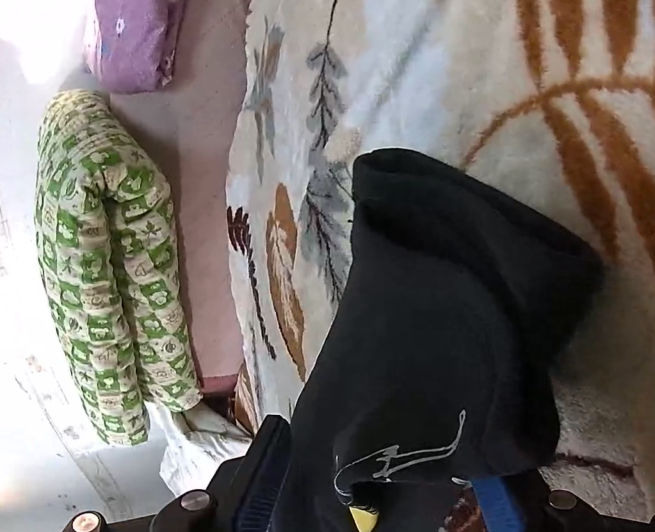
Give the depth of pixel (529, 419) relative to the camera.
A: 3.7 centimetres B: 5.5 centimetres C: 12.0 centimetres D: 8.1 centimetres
D
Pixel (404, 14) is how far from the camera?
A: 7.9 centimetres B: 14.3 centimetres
B
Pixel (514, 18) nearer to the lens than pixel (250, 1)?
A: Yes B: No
A
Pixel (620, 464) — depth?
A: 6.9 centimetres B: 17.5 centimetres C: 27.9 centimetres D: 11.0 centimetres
A
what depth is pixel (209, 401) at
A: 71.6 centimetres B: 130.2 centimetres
A
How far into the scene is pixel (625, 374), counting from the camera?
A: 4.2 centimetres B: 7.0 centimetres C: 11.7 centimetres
B
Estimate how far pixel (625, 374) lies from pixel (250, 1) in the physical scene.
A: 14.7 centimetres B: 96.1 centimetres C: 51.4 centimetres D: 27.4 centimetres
C
